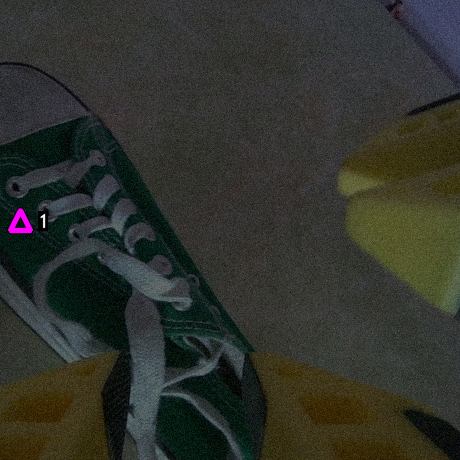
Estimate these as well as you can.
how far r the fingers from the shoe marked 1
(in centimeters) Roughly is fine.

11

